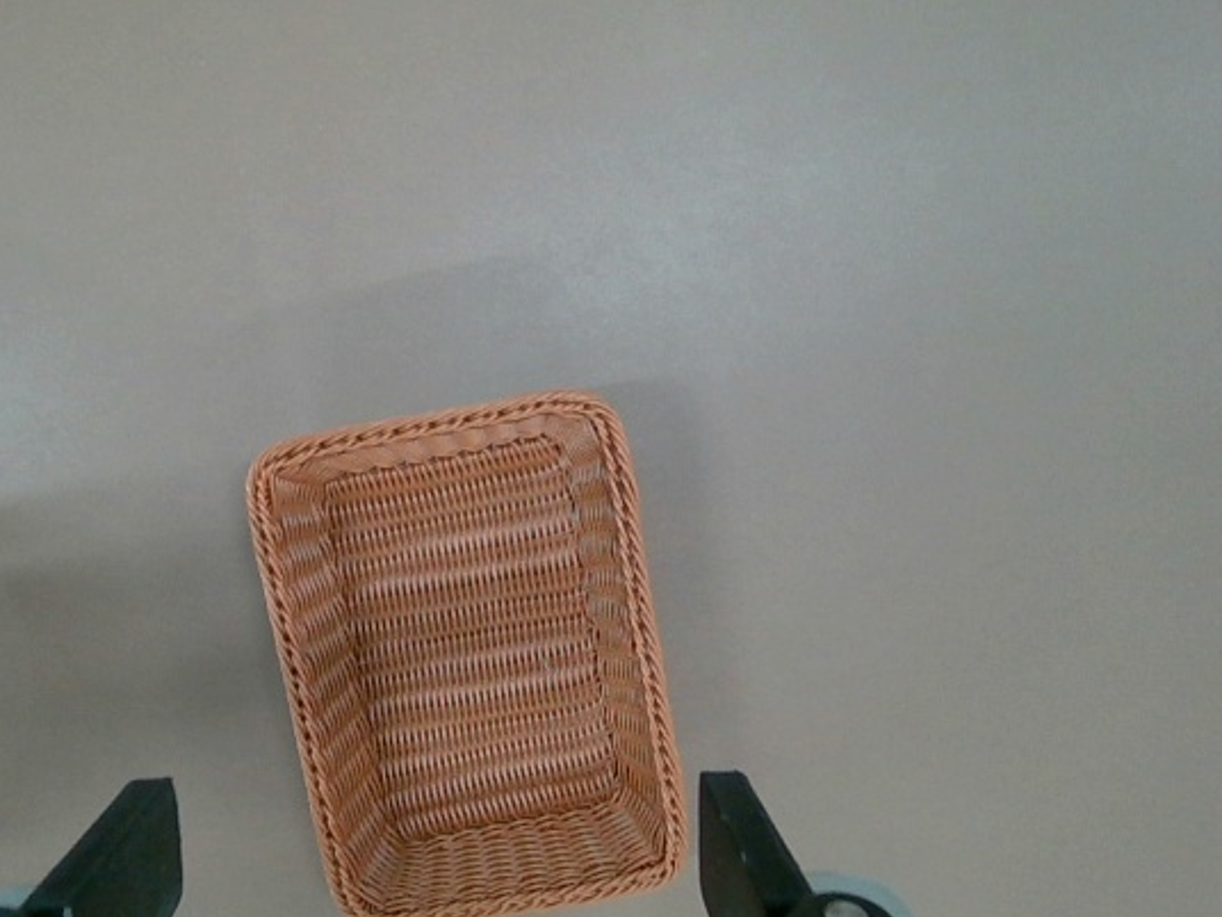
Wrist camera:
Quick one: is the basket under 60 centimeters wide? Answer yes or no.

Yes.

